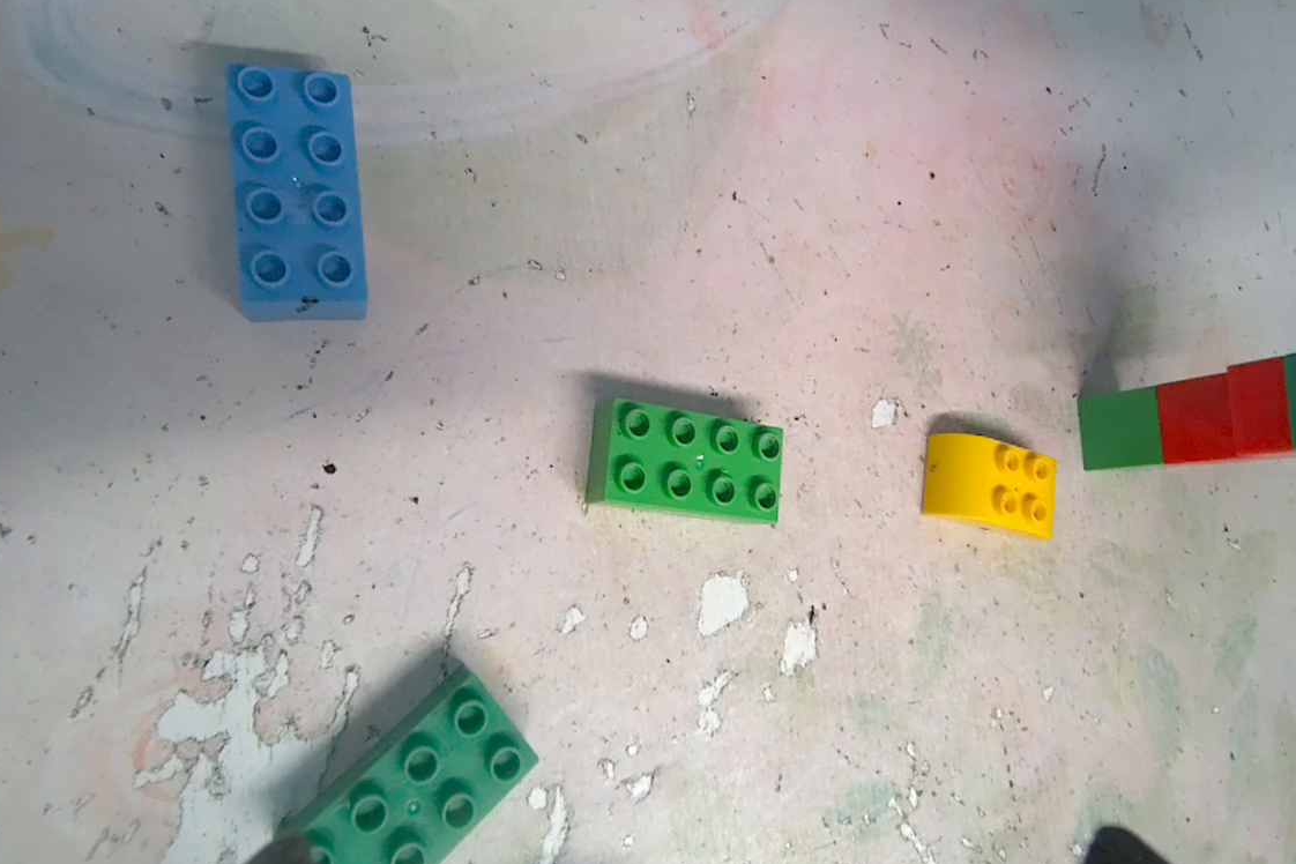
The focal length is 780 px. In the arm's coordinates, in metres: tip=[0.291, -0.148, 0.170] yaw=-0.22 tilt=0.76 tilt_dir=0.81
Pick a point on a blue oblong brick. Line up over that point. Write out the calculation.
Blue oblong brick: at (298, 191)
Going straight down, the gripper lands at: (477, 671)
Error right in the image: about -0.055 m
Error up in the image: about 0.124 m
Image right, in the arm's axes = (cos(yaw), sin(yaw)) = (cos(-0.22), sin(-0.22)) = (0.976, -0.218)
Image up, in the arm's axes = (-sin(yaw), cos(yaw)) = (0.218, 0.976)
Move = error right * image right + error up * image up = -0.055 * (0.976, -0.218) + 0.124 * (0.218, 0.976) = (-0.027, 0.133) m
New position = tip + move = (0.291, -0.148) + (-0.027, 0.133) = (0.264, -0.015) m
Distance to move = sqrt((-0.027)^2 + 0.133^2) = 0.136 m
Lined up already (within 0.02 m)? 0.136 >= 0.02, so no
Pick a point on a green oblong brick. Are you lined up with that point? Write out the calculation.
Green oblong brick: at (684, 457)
Going straight down, the gripper lands at: (477, 671)
Error right in the image: about 0.063 m
Error up in the image: about 0.059 m
Image right, in the arm's axes = (cos(yaw), sin(yaw)) = (cos(-0.22), sin(-0.22)) = (0.976, -0.218)
Image up, in the arm's axes = (-sin(yaw), cos(yaw)) = (0.218, 0.976)
Move = error right * image right + error up * image up = 0.063 * (0.976, -0.218) + 0.059 * (0.218, 0.976) = (0.074, 0.044) m
New position = tip + move = (0.291, -0.148) + (0.074, 0.044) = (0.365, -0.104) m
Distance to move = sqrt(0.074^2 + 0.044^2) = 0.086 m
Lined up (within 0.02 m)? 0.086 >= 0.02, so no
